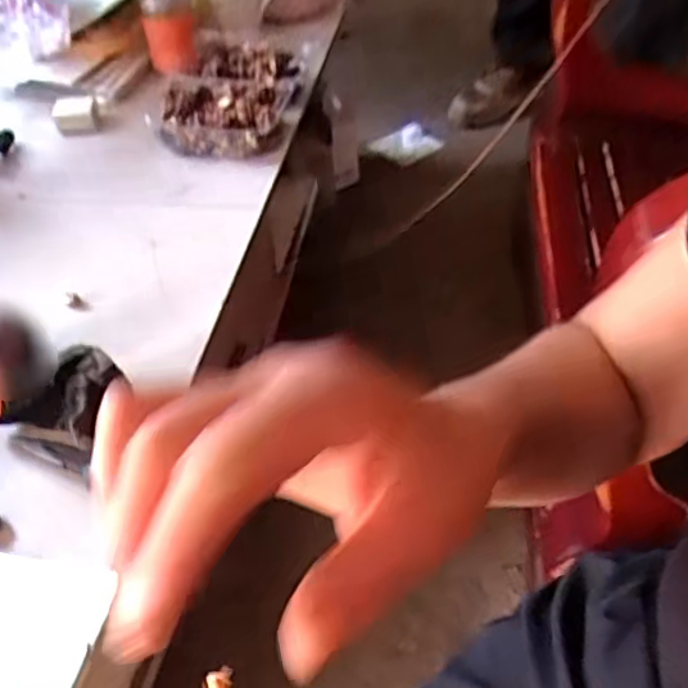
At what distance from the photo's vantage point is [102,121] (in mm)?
1036

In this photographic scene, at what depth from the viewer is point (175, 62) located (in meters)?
1.134

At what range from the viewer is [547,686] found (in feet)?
1.552

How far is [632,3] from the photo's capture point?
167.2 cm

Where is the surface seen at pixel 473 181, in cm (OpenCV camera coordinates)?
(34.1, -42.3, 217.3)

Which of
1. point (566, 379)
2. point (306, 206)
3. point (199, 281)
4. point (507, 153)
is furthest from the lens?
point (507, 153)

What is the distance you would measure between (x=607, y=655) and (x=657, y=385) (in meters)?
0.197

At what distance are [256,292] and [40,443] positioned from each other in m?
0.929

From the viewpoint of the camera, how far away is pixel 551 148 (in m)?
1.367

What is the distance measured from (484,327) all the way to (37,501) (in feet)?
7.556

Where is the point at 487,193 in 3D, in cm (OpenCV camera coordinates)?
(39.7, -41.0, 227.1)

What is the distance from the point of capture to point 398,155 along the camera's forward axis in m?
1.840

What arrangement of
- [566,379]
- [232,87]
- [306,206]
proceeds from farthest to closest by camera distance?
[306,206] → [232,87] → [566,379]

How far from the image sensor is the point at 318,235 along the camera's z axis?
75.60 inches

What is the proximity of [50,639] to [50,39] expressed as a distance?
80.8cm

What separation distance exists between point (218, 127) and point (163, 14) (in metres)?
0.249

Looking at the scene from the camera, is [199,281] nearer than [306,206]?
Yes

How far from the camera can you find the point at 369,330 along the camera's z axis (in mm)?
2653

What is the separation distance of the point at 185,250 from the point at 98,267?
10.6 cm

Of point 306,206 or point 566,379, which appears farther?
point 306,206

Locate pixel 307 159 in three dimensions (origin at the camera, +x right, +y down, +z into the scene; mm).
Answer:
(-84, -355, 1560)

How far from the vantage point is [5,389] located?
23.99 inches

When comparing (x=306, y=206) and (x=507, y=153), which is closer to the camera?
(x=306, y=206)
